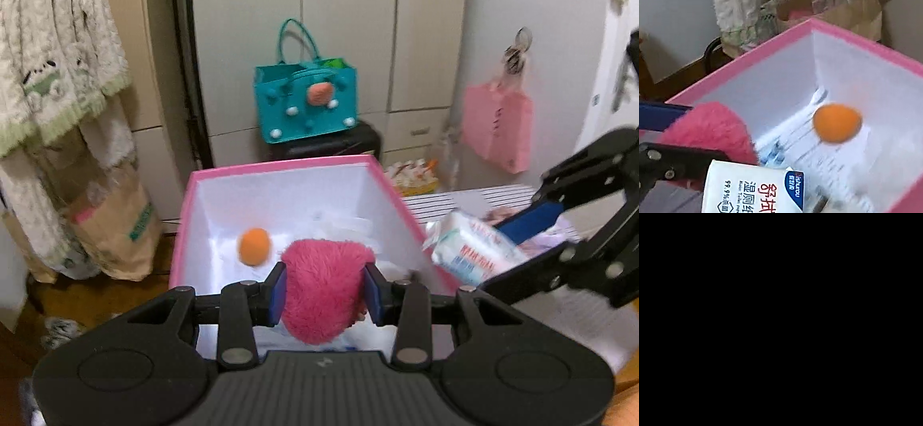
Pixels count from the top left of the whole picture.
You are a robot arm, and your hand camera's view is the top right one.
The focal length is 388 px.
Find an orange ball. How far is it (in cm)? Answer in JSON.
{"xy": [837, 123], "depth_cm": 37.6}
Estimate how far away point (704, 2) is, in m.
1.463
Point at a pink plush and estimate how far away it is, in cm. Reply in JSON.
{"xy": [719, 131], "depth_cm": 21.5}
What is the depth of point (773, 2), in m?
1.237
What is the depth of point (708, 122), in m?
0.220
